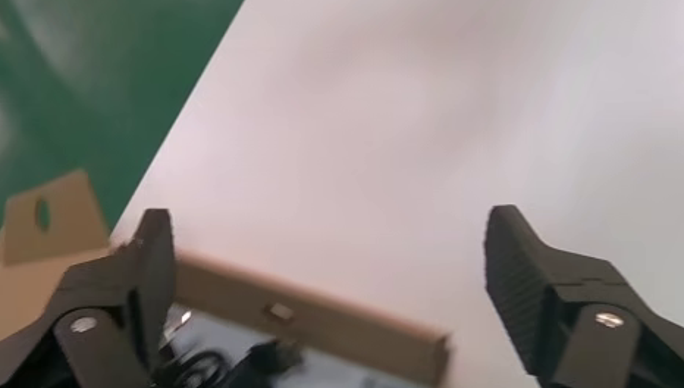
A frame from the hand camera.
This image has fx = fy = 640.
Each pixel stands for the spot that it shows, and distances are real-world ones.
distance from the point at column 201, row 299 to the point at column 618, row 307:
258 millimetres
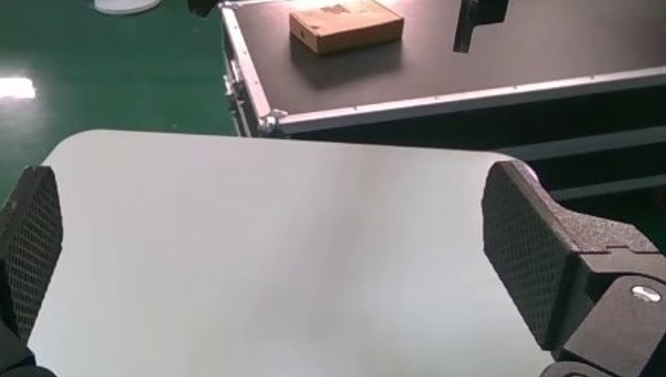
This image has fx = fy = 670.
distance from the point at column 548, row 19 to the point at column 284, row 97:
813 millimetres
